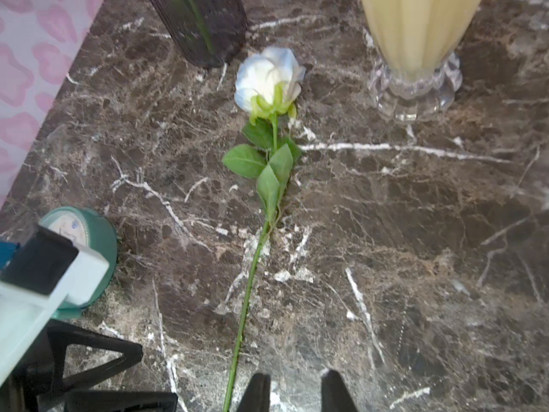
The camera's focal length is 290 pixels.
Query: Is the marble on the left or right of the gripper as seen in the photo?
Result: Right
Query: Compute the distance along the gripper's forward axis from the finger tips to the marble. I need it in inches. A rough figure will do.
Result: 6 in
